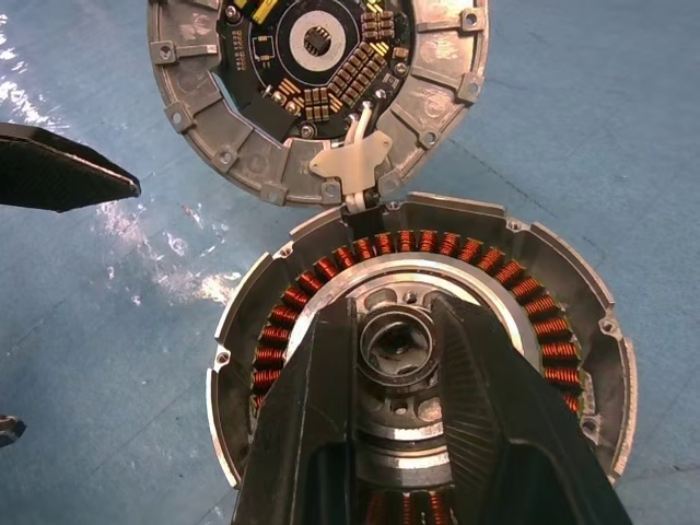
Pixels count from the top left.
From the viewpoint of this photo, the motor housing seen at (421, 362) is 10.3 centimetres away.
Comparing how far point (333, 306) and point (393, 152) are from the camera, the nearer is point (333, 306).
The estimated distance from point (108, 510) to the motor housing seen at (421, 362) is 10.0 centimetres.
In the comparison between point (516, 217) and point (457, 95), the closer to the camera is point (457, 95).
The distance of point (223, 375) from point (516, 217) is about 11.3 centimetres.
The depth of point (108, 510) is 12.3 centimetres.
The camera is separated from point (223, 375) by 10.6 centimetres.
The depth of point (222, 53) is 12.2 centimetres.
